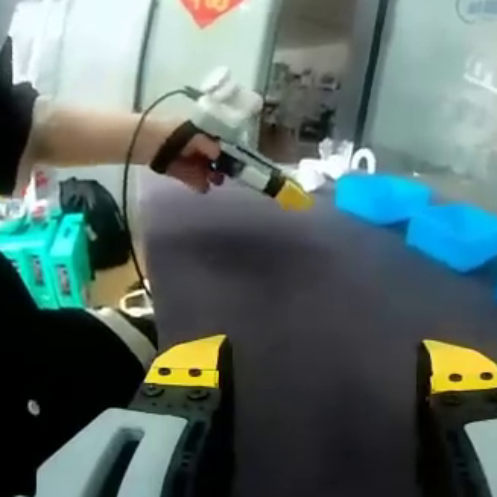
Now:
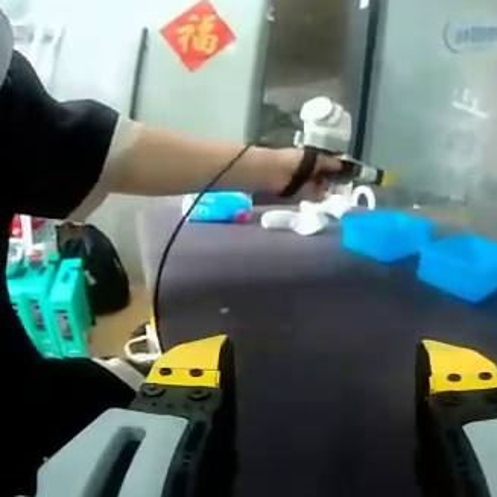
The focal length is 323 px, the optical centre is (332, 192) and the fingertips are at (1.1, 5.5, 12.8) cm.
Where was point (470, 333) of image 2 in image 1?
[451, 301]
